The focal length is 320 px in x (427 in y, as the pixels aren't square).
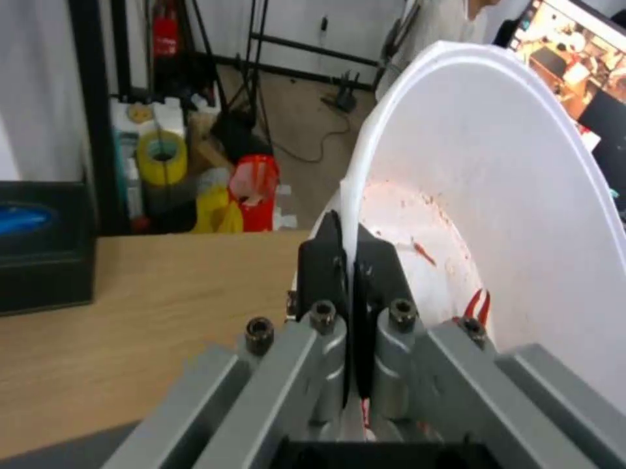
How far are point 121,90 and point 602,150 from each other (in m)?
1.744

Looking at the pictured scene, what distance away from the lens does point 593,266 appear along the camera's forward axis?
202 mm

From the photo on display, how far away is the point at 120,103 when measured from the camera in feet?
3.551

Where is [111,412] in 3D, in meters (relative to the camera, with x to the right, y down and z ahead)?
(-0.285, 0.188, 0.447)

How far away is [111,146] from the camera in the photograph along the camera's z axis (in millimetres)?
633

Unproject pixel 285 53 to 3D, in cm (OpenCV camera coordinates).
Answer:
(-24.2, -125.2, 290.3)

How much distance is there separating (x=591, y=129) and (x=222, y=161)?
5.435ft

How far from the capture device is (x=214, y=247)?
0.662 m

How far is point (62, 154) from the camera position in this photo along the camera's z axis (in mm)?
650

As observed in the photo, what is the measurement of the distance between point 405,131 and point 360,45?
10.736 ft

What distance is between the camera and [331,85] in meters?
3.222

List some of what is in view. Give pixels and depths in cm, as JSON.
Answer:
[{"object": "bowl", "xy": [496, 196], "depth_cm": 22.8}]

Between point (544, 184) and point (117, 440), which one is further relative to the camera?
point (117, 440)

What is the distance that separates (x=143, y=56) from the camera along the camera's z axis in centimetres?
149.4

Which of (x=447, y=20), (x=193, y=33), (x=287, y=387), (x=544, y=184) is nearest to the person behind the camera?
(x=287, y=387)

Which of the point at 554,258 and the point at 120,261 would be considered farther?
the point at 120,261

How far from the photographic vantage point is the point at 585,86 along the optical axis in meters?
1.134

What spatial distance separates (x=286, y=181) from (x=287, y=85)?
1.063m
